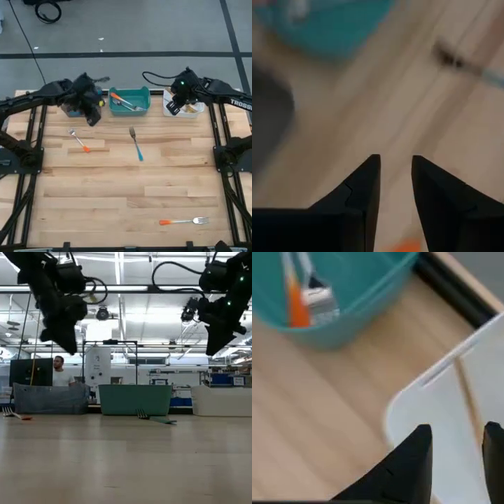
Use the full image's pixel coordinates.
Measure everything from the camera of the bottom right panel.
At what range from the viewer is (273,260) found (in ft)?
1.021

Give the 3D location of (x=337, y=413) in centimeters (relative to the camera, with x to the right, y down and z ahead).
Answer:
(-3.3, 3.0, 27.6)

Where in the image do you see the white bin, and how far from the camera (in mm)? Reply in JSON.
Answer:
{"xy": [444, 399], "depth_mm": 268}

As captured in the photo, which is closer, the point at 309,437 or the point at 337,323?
the point at 337,323

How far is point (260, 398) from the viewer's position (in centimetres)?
28.2

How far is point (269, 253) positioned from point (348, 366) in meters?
0.132

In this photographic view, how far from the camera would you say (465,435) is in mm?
261

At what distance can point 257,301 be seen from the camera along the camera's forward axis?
300 mm

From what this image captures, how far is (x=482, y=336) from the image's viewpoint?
209 millimetres

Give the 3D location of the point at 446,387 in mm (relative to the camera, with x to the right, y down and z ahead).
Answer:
(59, 8, 265)

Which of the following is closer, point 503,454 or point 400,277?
point 503,454

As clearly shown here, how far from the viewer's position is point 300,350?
0.291 meters

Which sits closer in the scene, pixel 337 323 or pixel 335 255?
pixel 337 323

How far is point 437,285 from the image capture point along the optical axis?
11.47 inches

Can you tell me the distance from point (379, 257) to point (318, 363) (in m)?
0.116

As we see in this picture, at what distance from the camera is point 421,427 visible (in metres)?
0.101

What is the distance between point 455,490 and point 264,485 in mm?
152

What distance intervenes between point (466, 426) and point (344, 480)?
0.110m
